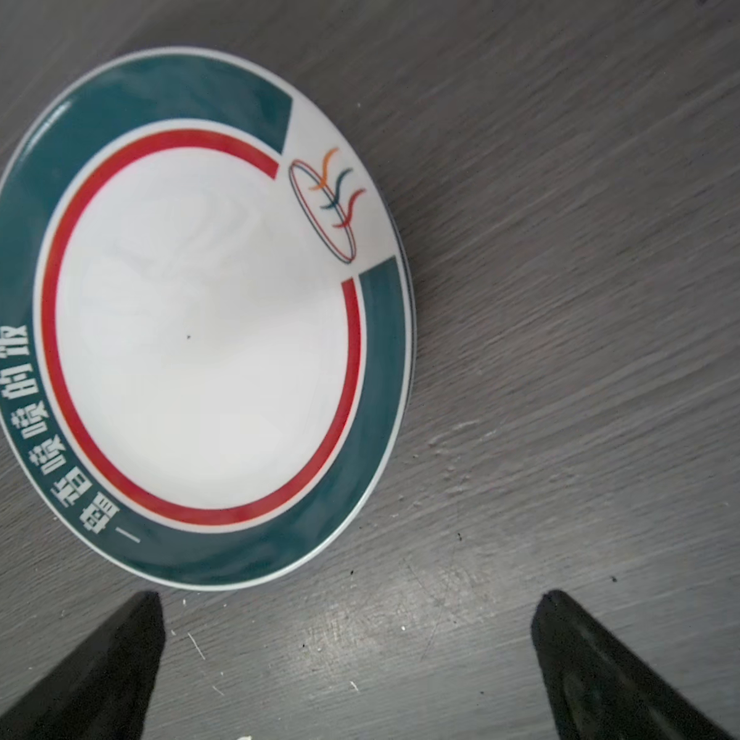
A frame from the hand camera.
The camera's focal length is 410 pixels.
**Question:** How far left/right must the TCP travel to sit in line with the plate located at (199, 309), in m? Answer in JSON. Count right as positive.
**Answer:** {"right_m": -0.072}

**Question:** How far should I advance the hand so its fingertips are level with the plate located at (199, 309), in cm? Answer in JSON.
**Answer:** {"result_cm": 11.4}

